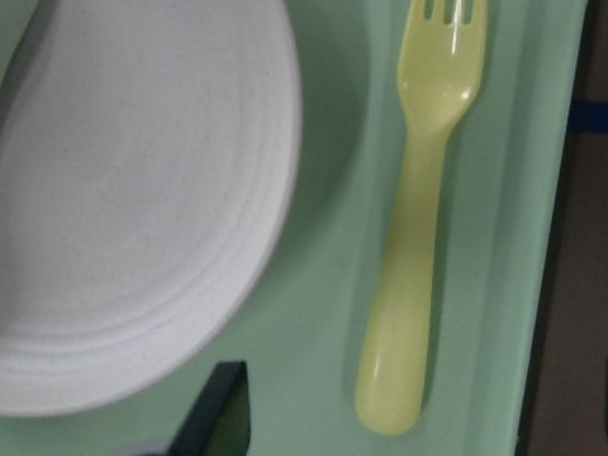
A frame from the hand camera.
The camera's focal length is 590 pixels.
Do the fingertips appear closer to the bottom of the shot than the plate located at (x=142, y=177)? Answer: yes
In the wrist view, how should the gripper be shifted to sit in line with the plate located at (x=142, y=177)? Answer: left: 9.2 centimeters / up: 4.8 centimeters
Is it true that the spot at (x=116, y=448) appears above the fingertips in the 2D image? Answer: no
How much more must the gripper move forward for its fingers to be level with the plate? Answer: 4.0 centimeters
